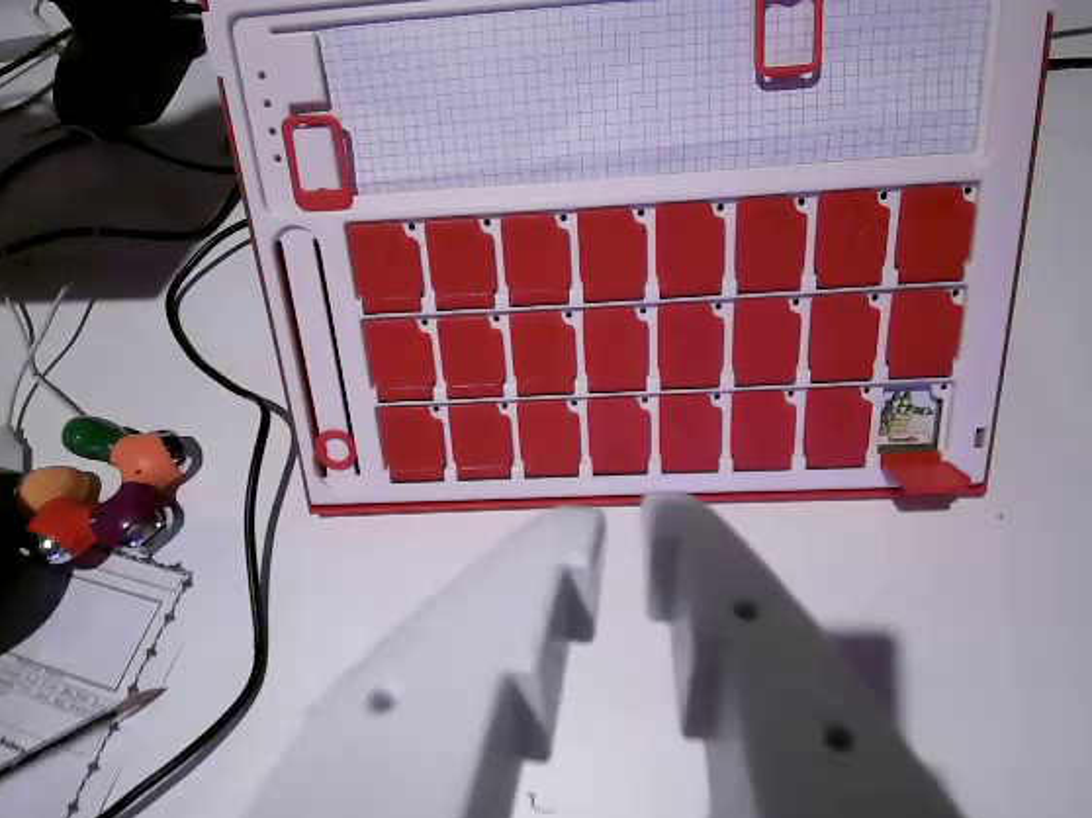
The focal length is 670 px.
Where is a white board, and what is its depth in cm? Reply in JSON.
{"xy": [1006, 294], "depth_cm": 26.8}
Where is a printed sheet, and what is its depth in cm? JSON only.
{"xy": [73, 666], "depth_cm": 30.3}
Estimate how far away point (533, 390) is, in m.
0.294
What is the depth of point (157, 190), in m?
0.432
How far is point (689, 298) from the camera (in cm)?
27.7
